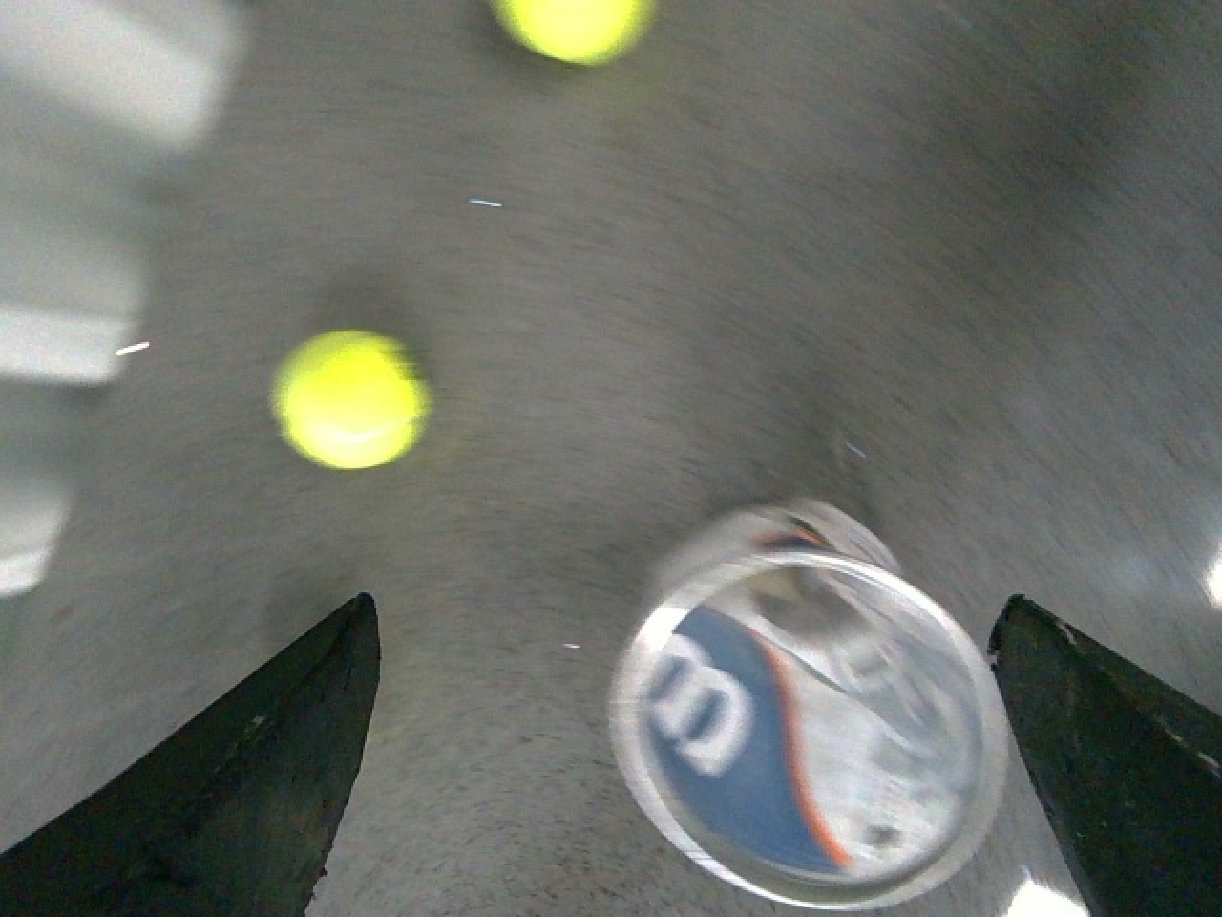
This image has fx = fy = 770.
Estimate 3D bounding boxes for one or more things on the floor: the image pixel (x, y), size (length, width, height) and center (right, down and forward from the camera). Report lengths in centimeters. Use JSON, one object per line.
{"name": "yellow ball", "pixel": [346, 400], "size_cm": [9.8, 6.1, 6.2], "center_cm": [-14.0, -2.2, 37.9]}

